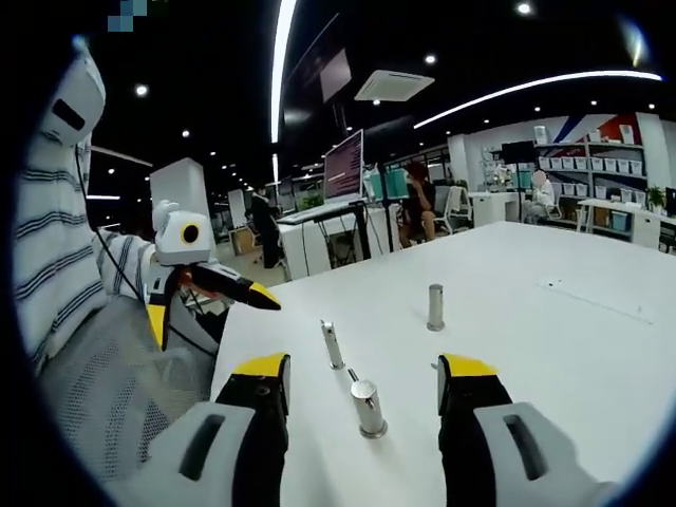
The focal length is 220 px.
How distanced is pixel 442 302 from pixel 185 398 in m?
0.376

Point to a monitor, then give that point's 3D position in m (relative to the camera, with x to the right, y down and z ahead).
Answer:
[344, 167], at (-0.028, -0.339, 0.780)

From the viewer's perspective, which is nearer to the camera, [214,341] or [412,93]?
[214,341]

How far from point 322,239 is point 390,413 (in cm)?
185.5

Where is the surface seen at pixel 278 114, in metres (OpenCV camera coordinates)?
(-1.119, -2.180, 2.736)

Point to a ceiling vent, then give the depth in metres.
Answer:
(394,86), 2.416 metres

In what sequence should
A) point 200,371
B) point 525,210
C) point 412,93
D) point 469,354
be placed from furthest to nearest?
1. point 525,210
2. point 412,93
3. point 200,371
4. point 469,354

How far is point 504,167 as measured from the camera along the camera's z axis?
3491 mm

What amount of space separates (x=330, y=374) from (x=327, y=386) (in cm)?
2.1

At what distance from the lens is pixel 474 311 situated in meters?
0.312

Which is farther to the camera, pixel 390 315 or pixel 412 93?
pixel 412 93

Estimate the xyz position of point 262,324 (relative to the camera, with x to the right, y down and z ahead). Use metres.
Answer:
(-0.171, 0.125, 0.389)

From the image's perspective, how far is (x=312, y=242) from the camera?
1.981 m

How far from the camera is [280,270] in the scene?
10.871ft

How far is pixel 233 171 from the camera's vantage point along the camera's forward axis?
4.624 m

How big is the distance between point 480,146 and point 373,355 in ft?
20.500

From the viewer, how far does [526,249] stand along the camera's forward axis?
1.669 ft

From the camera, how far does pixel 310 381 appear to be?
236 millimetres

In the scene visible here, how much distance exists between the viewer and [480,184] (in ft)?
16.096
